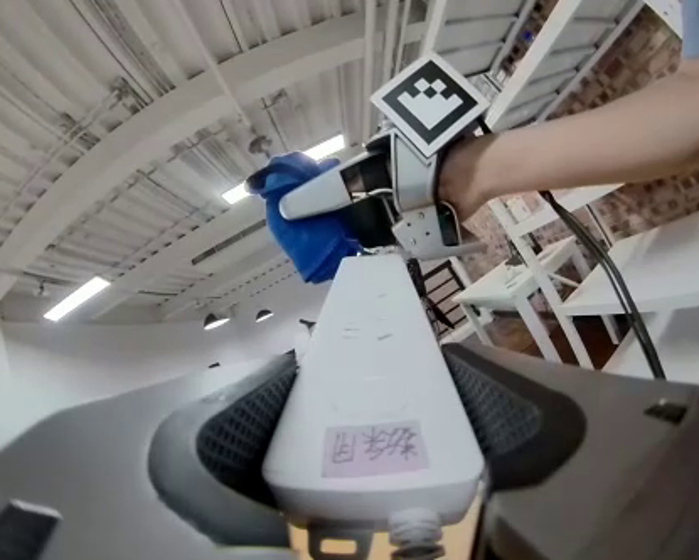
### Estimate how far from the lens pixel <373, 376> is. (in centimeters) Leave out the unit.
8.5

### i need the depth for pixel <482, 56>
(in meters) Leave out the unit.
0.882

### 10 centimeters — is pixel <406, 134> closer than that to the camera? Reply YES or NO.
NO

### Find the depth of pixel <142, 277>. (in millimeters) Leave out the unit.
2896

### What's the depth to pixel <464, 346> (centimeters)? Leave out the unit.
8.9

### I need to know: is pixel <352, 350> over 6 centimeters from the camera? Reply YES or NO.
YES

